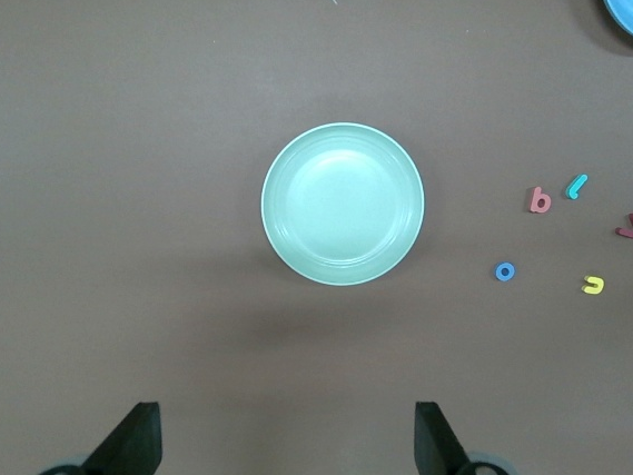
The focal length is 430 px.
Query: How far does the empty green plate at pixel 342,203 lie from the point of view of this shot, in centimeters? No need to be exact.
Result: That's 54 centimeters.
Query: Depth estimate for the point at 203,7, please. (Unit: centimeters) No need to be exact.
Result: Looks like 50 centimeters.
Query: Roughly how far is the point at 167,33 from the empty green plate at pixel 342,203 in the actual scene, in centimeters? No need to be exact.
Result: 29 centimeters
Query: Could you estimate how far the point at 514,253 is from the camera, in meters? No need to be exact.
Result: Its depth is about 0.57 meters.
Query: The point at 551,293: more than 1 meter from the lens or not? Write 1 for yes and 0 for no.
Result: 0
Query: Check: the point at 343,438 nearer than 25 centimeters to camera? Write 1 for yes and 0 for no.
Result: 0
